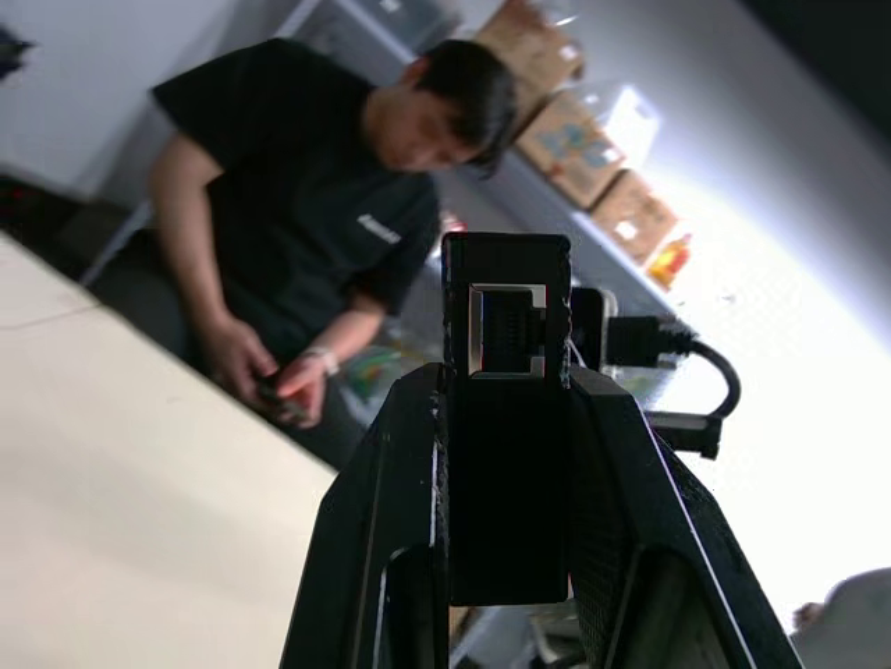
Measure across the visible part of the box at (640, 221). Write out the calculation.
Actual span ≈ 20.6 cm
Edge pixels: (608, 191), (662, 241)
Apparent span = √((662 − 608)² + (241 − 191)²) = 74 px
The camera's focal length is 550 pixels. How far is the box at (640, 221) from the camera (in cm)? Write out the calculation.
Depth = focal length × actual span / apparent span = 550 × 20.6 / 74 = 153.1 cm
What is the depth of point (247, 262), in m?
0.96
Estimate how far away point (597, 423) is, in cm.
7.7
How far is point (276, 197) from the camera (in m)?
0.94
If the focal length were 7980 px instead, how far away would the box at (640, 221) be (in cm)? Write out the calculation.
Depth = focal length × actual span / apparent span = 7980 × 20.6 / 74 = 2221.5 cm
